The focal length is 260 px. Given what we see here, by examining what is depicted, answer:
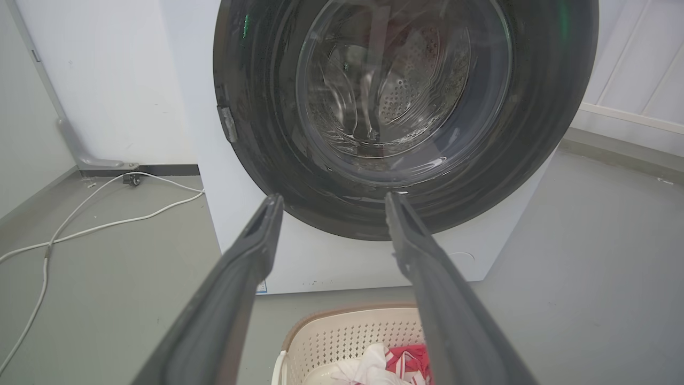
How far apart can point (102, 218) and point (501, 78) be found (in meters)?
1.190

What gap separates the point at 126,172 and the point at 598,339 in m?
1.586

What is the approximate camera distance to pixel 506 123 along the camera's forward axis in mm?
404

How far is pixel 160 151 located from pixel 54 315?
0.637m

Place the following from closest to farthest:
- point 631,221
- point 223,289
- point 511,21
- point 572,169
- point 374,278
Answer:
1. point 223,289
2. point 511,21
3. point 374,278
4. point 631,221
5. point 572,169

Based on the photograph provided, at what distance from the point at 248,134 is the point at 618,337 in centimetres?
91.1

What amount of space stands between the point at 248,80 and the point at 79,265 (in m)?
0.803

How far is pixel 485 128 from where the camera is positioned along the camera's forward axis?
0.418 m

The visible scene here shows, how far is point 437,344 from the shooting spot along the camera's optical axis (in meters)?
0.060

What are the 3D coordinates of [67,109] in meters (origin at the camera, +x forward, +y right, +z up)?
(0.876, -0.967, 0.265)

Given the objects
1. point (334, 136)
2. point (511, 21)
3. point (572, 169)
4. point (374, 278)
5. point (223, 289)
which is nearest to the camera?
point (223, 289)

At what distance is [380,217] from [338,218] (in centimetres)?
7.7

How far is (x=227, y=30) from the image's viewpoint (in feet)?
0.975

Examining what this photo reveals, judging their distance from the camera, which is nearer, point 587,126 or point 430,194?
point 430,194

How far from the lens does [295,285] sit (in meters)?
0.617

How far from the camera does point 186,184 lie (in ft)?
3.437

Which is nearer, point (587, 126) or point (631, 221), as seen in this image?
point (631, 221)

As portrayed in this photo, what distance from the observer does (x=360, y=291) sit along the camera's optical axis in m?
0.673

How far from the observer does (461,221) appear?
478mm

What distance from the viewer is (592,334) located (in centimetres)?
57.6

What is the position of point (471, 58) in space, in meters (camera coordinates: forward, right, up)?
(0.391, 0.197, 0.191)

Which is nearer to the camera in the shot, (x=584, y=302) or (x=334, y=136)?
(x=334, y=136)

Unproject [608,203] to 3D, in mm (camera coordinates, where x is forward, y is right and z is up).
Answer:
(1002, 1071, -79)
